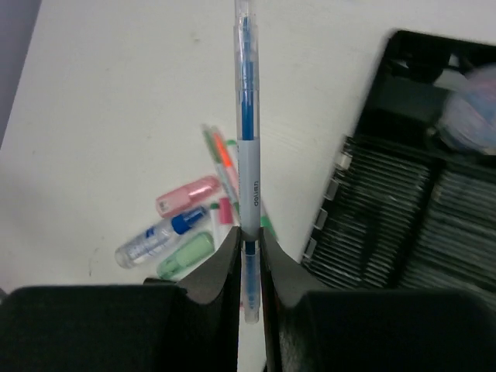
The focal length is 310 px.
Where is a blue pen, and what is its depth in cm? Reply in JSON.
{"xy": [245, 26], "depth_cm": 11.3}
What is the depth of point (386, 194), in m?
0.280
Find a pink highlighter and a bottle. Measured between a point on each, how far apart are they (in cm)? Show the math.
Pink highlighter: at (194, 193), depth ≈ 35.2 cm
Bottle: at (164, 234), depth ≈ 35.0 cm
Gap across the image ≈ 5.8 cm
Depth gap = 35.2 − 35.0 = 0.2 cm
Distance = √(gap across the image² + depth gap²) = √(5.8² + 0.2²) = 5.8 cm
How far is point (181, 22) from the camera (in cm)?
37.4
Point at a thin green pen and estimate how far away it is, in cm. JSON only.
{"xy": [207, 135], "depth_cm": 35.7}
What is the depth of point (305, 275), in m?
0.089
